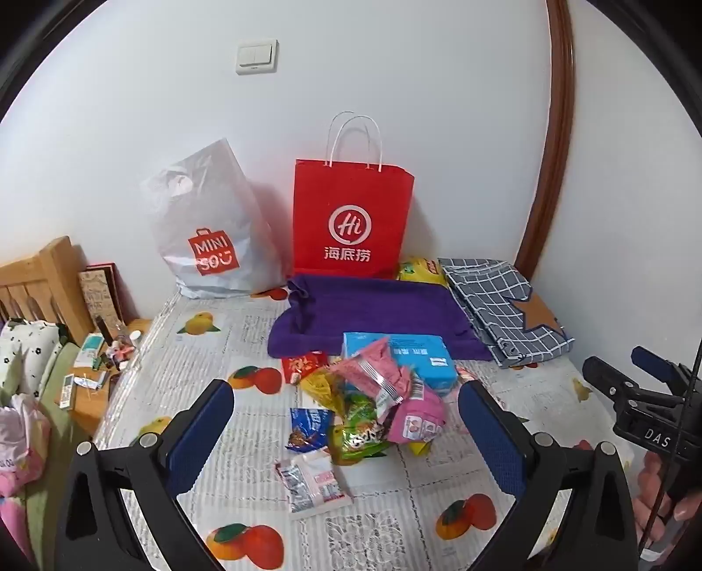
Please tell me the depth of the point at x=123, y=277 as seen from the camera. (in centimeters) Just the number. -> 61.5
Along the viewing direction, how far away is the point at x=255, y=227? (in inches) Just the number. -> 18.8
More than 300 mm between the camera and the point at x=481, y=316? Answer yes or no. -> Yes.
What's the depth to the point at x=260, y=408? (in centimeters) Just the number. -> 33.2
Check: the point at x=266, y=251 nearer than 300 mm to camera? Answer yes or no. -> No.
